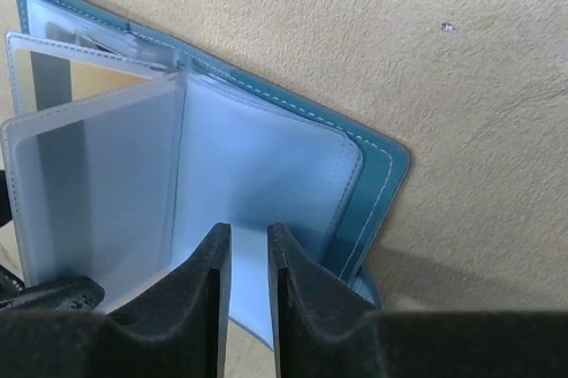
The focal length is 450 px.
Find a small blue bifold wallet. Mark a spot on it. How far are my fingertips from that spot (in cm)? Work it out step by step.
Where the fingertips would meet: at (249, 231), depth ≈ 15.0 cm
Small blue bifold wallet: at (142, 142), depth ≈ 14.2 cm
Forward = object depth - fingertip depth = 14.2 - 15.0 = -0.8 cm
Right of the fingertips ≈ -3.4 cm
Down from the fingertips ≈ -2.9 cm
Straight-line distance = √(forward² + right² + down²) = √((-0.8)² + (-3.4)² + (-2.9)²) = 4.5 cm
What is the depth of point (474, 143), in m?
0.11
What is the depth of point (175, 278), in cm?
9.6
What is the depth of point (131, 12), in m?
0.16
